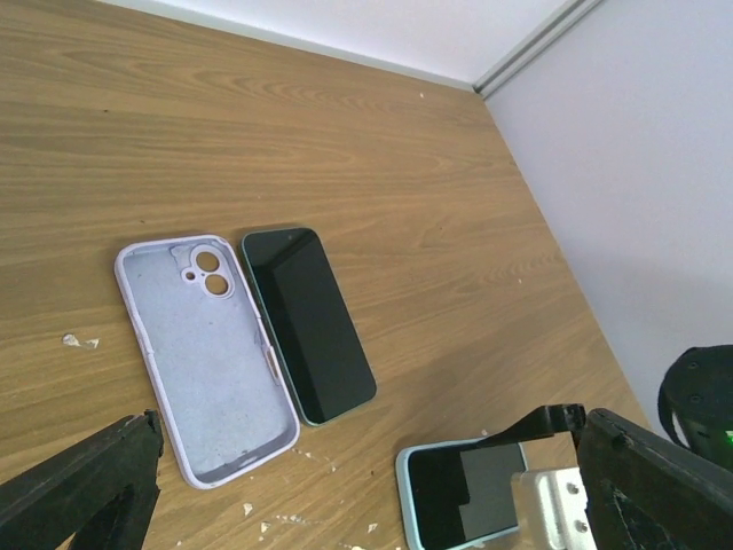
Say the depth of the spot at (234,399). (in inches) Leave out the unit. 11.0
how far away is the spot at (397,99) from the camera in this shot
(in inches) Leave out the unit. 22.0
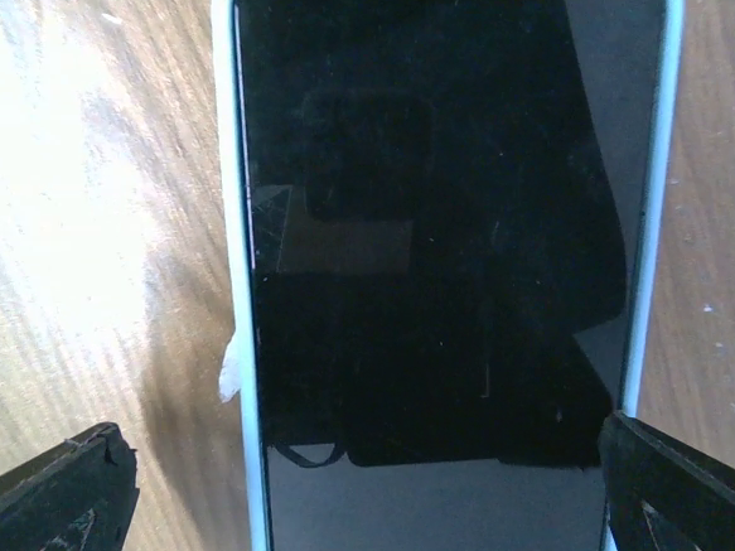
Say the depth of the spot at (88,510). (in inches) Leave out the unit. 3.2
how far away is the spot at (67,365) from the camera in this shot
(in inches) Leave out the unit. 3.9
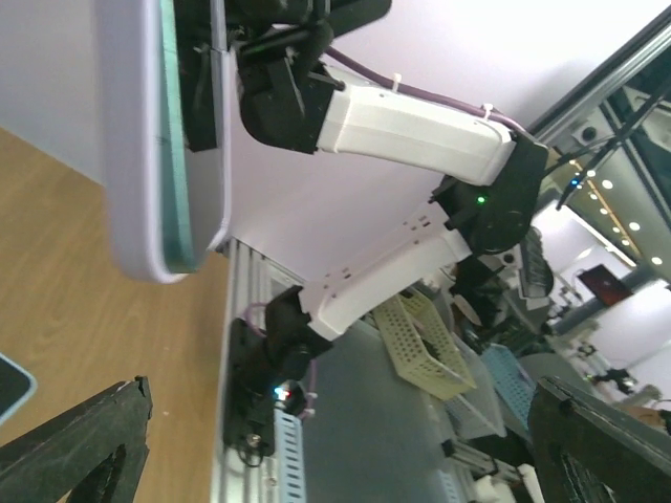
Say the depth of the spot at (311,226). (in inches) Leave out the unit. 31.3
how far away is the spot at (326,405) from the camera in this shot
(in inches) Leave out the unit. 25.3
